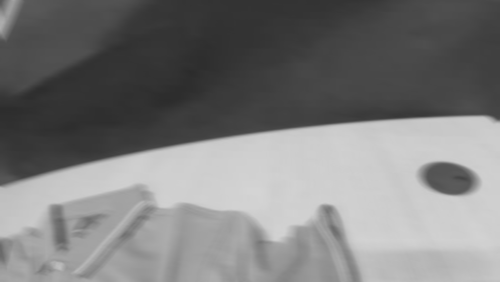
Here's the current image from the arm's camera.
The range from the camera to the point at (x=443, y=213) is 17.6 centimeters.
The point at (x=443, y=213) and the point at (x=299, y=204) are 11.8 centimeters apart.
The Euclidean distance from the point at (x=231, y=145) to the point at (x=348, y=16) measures 22.9 centimeters.
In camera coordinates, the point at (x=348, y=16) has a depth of 29.9 centimeters.
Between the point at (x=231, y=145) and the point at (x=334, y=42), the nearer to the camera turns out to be the point at (x=334, y=42).
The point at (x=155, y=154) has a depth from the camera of 42.3 centimeters.
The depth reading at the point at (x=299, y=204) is 23.1 centimeters.
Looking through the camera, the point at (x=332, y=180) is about 25.0 centimeters away.
